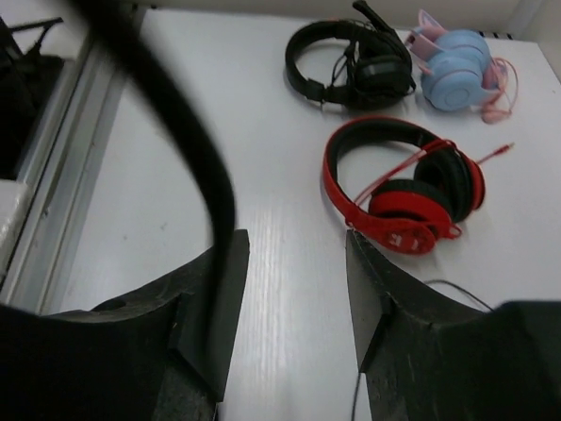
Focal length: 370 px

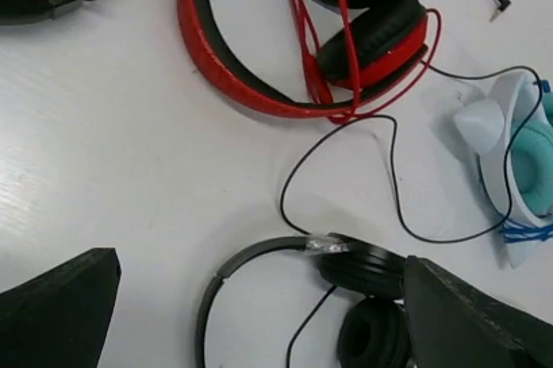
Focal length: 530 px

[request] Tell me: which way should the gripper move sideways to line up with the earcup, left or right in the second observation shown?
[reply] Right
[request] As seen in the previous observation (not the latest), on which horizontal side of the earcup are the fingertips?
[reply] Left
